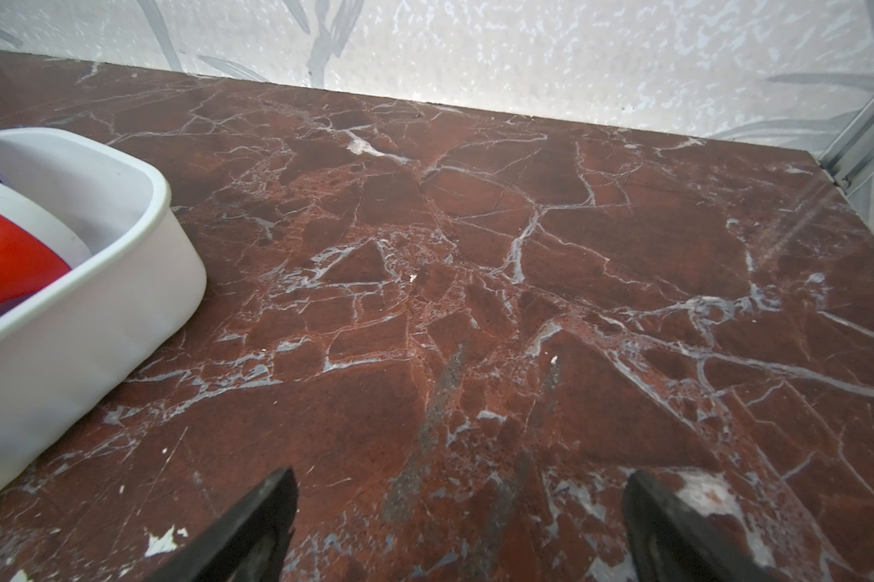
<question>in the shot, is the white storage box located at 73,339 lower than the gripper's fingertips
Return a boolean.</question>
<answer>False</answer>
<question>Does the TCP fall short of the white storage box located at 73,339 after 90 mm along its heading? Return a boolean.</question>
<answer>False</answer>
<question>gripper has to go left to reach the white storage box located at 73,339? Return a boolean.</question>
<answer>True</answer>
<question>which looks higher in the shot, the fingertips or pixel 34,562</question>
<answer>The fingertips</answer>
